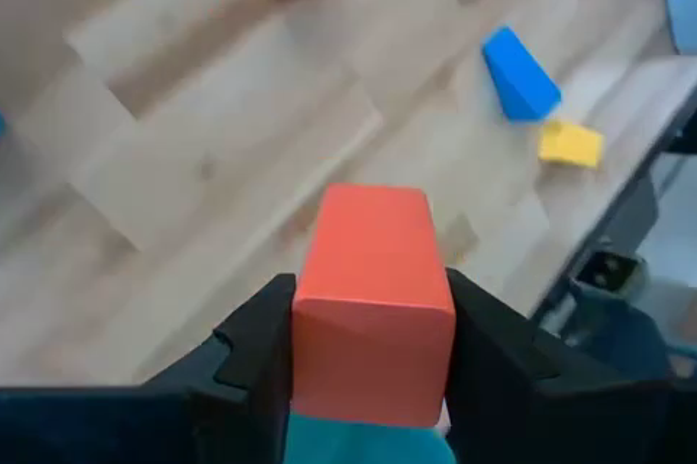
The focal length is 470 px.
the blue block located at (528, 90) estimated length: 6.4 cm
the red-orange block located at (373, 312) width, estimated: 2.8 cm
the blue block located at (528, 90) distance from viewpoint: 32.3 cm
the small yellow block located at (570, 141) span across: 3.1 cm
